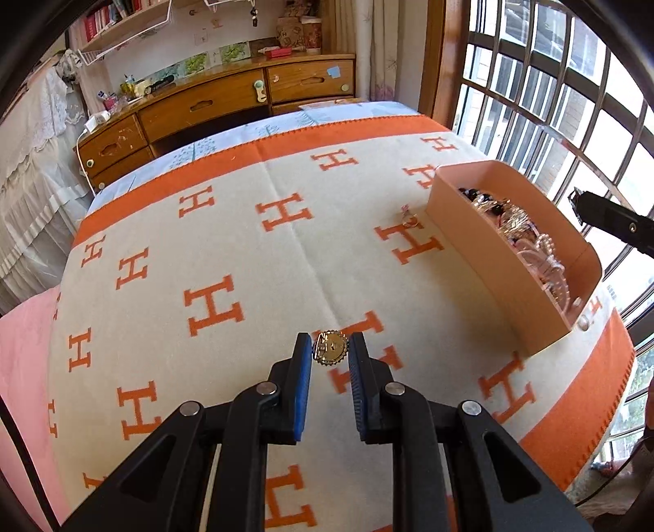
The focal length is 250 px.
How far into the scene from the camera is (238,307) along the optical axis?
17.9 centimetres

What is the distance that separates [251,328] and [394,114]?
437 millimetres

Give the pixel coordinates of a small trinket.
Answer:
(408, 218)

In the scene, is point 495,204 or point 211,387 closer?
point 211,387

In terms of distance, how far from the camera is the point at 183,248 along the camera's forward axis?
0.22 metres

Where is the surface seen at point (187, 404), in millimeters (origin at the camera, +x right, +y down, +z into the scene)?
(-46, 42, 66)

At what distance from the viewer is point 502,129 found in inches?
35.32

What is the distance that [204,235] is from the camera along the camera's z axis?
0.731 ft

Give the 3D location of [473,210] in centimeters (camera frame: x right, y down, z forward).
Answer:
(11.4, -5.2, 16.5)

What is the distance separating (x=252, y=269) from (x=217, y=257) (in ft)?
0.13

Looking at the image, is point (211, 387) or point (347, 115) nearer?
point (211, 387)

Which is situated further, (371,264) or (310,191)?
(310,191)

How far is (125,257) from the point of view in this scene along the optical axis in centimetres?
21.5

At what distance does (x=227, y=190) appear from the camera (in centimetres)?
26.2

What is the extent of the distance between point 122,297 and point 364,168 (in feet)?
0.97

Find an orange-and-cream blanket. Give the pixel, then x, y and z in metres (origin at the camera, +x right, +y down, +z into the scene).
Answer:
(245, 254), at (-0.069, -0.020, 0.206)

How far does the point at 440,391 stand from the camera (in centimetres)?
13.8

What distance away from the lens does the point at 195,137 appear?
774mm

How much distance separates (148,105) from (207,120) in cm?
25.6
